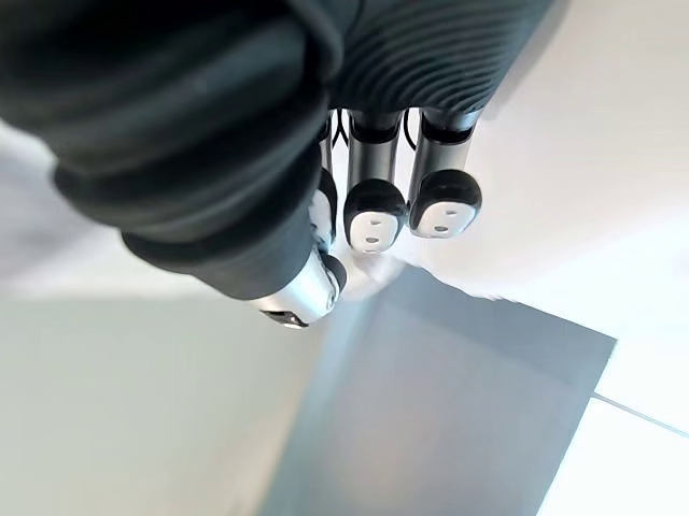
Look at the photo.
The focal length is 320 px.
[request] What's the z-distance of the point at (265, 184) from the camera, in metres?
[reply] Approx. 0.062 metres
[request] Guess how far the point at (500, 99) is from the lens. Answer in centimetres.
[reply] Approx. 25.7 centimetres
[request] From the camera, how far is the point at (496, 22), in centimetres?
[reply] Approx. 6.7 centimetres
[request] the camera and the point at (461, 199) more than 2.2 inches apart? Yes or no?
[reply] Yes
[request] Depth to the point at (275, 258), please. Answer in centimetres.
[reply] Approx. 7.7 centimetres
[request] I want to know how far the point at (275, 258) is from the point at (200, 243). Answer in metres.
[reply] Approx. 0.017 metres
